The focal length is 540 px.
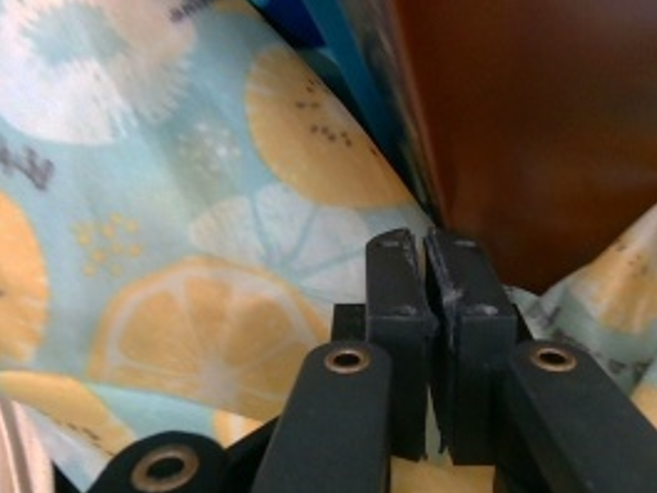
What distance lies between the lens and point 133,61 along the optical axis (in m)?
0.129

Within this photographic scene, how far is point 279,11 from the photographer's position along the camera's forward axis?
0.412 feet

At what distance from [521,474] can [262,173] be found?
0.077 m

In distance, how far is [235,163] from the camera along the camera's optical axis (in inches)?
4.87

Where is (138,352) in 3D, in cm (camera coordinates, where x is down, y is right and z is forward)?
(2.3, -4.0, 12.0)

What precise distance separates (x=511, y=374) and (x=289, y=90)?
85 mm

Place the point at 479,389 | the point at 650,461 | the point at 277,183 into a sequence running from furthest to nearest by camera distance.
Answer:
the point at 277,183 → the point at 479,389 → the point at 650,461

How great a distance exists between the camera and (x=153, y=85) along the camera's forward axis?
129 mm

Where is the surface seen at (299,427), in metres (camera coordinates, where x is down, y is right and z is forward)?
(0.020, -0.003, 0.059)

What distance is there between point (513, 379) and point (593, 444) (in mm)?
14

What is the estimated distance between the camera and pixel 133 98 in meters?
0.129

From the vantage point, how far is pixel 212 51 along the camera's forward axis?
131 millimetres

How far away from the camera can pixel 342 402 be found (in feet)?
0.206

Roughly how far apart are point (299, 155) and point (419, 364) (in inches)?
2.21

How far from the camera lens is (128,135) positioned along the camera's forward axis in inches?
5.08

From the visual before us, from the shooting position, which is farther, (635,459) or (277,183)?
(277,183)

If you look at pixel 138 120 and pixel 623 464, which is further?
pixel 138 120
